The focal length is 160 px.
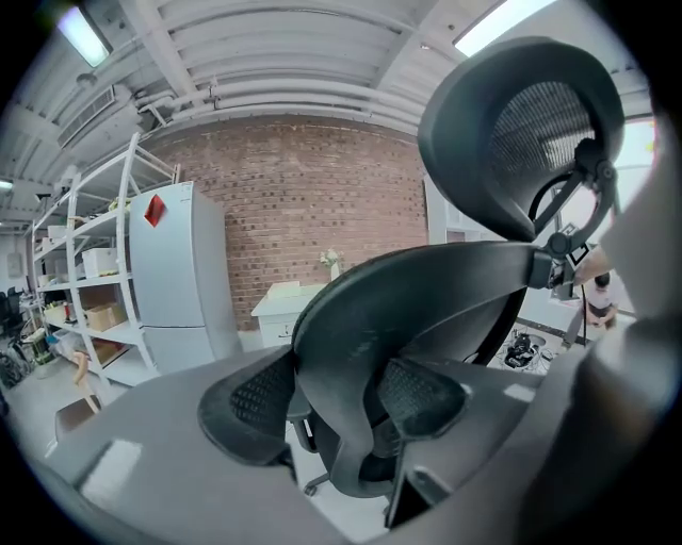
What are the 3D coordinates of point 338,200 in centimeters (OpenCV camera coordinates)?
(-0.3, -67.7, 148.7)

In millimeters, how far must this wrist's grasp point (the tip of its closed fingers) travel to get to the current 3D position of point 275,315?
898

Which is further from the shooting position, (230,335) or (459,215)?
(459,215)

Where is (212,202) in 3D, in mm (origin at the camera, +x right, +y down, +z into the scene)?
(-912, -490, 940)

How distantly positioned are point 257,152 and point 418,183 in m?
1.80

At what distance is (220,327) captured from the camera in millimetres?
984

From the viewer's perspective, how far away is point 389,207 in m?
1.63

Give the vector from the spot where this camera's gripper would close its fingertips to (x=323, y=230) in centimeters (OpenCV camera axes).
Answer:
(-15.2, -42.9, 137.4)

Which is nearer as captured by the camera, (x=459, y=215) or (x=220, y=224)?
(x=220, y=224)

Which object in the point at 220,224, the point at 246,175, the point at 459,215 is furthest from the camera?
the point at 459,215

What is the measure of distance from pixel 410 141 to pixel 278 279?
2.28 meters

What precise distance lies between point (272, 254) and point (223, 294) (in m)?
0.54

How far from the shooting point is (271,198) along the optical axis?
4.365 feet

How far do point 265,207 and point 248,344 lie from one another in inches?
51.82

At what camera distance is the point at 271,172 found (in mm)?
1299

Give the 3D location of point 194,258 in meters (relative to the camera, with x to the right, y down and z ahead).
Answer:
(-0.827, -0.070, 0.741)

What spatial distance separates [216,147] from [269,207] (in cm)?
88.2

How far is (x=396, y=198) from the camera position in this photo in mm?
1639

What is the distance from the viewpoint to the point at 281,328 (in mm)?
930

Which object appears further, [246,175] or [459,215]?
[459,215]

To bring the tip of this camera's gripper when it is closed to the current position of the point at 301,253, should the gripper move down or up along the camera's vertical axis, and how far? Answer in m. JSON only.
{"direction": "up", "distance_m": 0.205}

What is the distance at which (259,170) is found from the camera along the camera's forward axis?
4.163 ft

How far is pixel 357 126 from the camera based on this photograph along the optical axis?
143.9 centimetres

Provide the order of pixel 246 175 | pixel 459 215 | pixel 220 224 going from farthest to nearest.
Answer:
pixel 459 215
pixel 246 175
pixel 220 224

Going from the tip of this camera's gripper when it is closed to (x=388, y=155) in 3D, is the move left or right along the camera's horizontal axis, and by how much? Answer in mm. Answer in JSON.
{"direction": "right", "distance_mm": 558}

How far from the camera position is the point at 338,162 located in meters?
1.44

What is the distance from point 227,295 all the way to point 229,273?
0.22 m
